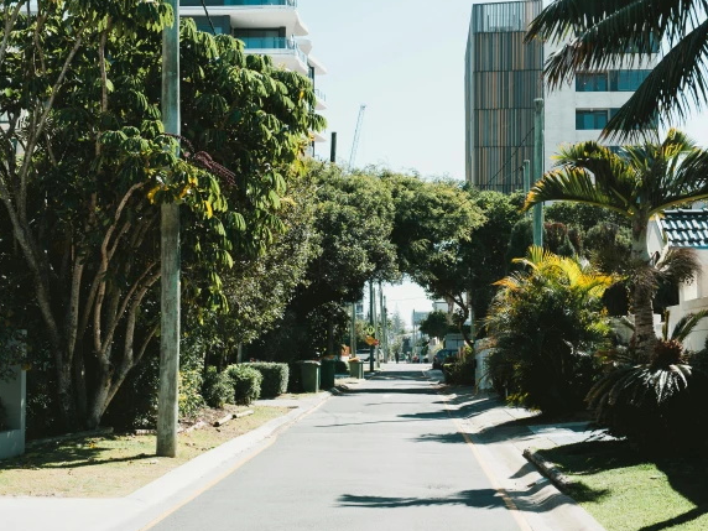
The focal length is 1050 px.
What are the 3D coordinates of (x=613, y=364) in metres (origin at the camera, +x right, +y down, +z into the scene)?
(4.08, 1.56, 16.36)

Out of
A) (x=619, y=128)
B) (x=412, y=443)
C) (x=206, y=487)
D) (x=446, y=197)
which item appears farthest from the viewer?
(x=446, y=197)

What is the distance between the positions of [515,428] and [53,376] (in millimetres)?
9722

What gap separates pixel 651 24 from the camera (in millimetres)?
11738

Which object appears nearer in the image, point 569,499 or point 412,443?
point 569,499

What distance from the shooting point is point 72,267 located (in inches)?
776

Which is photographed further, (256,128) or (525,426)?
(525,426)

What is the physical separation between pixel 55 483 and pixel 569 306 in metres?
12.3

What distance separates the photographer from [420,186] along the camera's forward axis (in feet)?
176

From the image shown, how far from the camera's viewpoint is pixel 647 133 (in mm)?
13162

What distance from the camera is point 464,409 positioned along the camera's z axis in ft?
102

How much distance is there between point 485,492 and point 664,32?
6224 millimetres

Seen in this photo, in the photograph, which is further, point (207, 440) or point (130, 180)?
point (207, 440)

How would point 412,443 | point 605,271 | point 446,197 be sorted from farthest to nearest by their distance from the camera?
point 446,197 → point 412,443 → point 605,271

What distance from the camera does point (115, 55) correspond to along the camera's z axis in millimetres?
18464

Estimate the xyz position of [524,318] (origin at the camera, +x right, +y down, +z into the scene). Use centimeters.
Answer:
(363, 113, 2221)

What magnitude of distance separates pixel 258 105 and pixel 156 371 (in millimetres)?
6297

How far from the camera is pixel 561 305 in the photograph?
22289 millimetres

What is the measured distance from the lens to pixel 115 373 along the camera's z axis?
20.3 meters

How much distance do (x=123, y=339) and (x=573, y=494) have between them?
37.9 ft

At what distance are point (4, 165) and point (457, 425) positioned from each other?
12342 millimetres

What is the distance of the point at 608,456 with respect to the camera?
50.3ft

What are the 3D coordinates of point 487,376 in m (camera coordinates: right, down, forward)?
(3.01, 2.52, 23.61)
